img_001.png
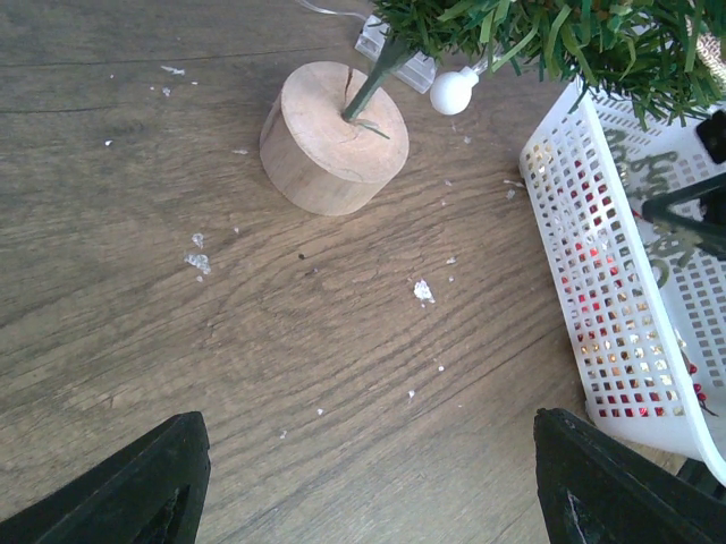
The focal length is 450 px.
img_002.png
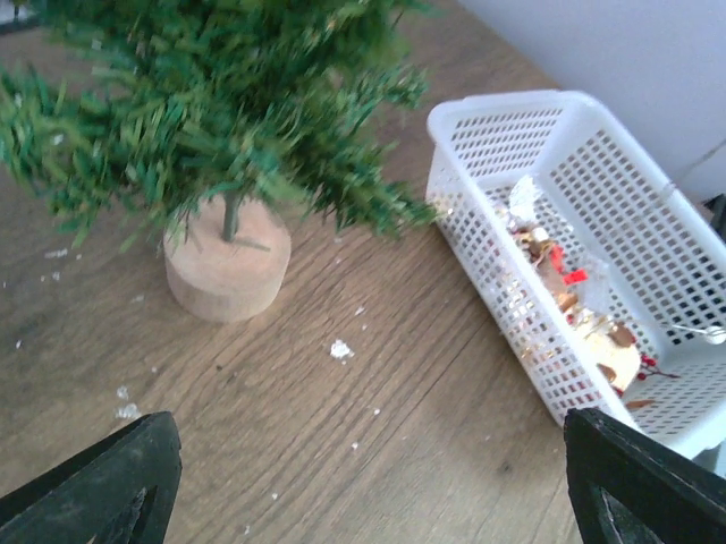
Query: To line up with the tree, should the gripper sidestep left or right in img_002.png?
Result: Left
